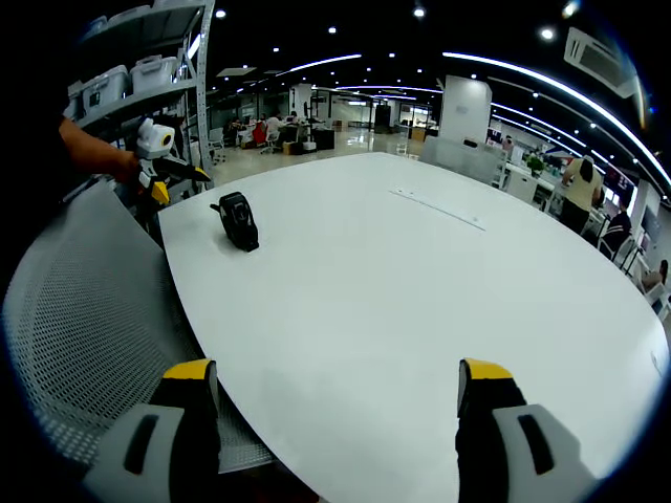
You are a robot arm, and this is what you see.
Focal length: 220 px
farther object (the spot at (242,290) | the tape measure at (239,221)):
the tape measure at (239,221)
